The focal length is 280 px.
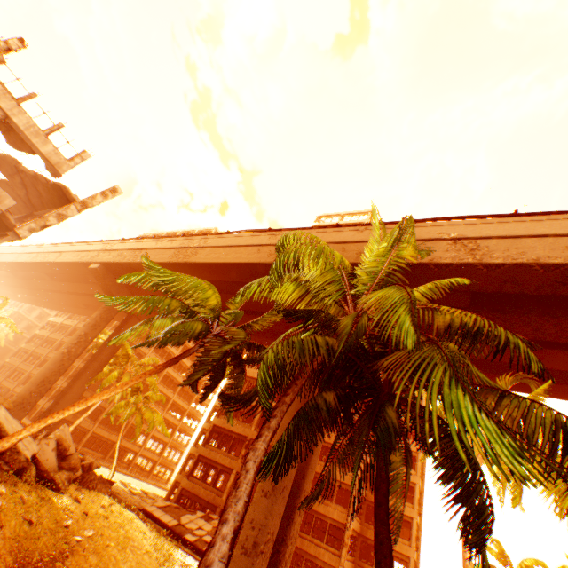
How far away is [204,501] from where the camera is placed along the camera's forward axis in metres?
26.0

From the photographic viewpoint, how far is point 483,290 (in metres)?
14.1

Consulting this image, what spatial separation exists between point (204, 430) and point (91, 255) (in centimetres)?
2499

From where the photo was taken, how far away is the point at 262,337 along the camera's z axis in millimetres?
27469

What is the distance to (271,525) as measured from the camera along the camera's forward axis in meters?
12.2

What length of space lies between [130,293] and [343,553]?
1246 inches

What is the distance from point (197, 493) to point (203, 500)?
873 mm

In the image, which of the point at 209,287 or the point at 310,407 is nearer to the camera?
the point at 310,407

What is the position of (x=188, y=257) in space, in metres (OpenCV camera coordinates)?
(-7.62, -2.09, 22.67)

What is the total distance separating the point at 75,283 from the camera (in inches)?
1412

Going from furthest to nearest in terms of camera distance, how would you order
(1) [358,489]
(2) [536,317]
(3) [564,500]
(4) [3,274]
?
(4) [3,274]
(2) [536,317]
(3) [564,500]
(1) [358,489]

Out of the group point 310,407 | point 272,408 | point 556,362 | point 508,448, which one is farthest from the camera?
point 556,362

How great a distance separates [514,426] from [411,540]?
32.3 meters

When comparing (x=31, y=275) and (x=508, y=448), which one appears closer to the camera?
(x=508, y=448)

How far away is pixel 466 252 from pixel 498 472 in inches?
471

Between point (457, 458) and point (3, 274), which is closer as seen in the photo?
point (457, 458)

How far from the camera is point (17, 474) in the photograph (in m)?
12.1

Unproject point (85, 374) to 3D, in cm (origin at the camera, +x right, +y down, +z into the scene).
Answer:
(-1936, 879, 2772)

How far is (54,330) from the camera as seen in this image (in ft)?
170

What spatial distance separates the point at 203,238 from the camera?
23.6 meters

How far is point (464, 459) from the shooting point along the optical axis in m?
2.78

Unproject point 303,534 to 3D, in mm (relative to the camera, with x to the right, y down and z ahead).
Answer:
(1827, 22939, 25984)

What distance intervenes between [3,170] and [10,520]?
1737 cm
